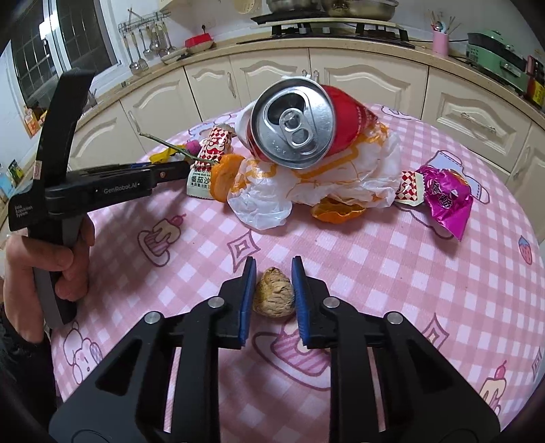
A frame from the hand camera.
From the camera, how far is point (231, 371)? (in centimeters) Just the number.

9.2

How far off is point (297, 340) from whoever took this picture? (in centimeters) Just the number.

10.1

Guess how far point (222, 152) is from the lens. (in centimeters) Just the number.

18.7

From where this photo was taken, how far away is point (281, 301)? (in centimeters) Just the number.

10.3

